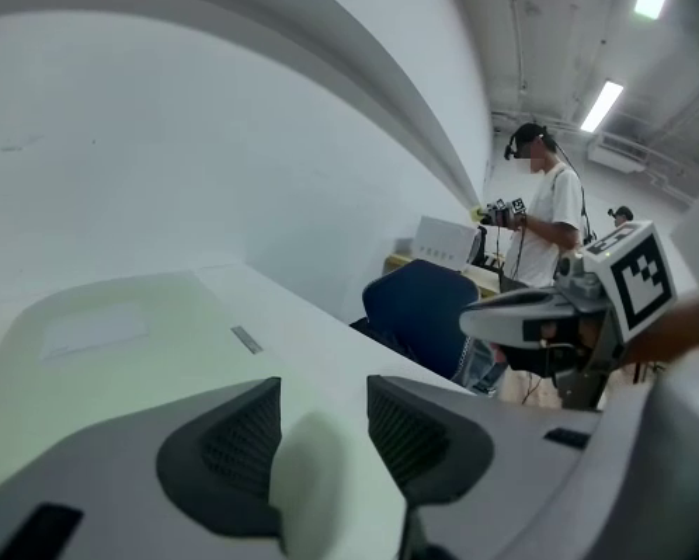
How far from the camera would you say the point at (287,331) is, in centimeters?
30.1 cm.
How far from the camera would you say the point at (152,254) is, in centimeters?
33.2 cm.
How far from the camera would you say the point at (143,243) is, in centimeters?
31.1 cm.
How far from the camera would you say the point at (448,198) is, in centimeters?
194.8 cm.
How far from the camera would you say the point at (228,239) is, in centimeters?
46.9 cm.
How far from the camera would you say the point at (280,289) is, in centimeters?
42.4 cm.
